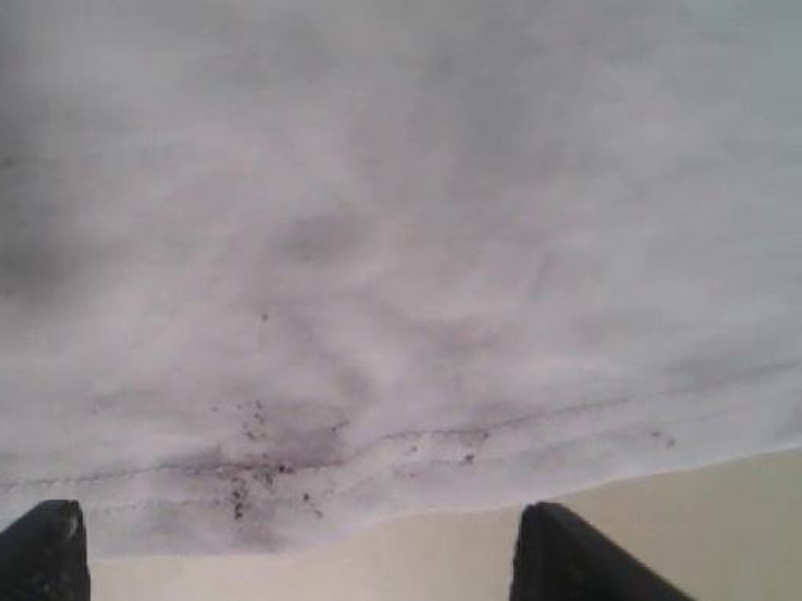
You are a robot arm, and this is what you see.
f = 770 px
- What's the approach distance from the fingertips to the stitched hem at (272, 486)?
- About 5.6 cm.
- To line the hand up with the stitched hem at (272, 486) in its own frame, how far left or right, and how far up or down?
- Left 0.8 cm and down 2.0 cm.
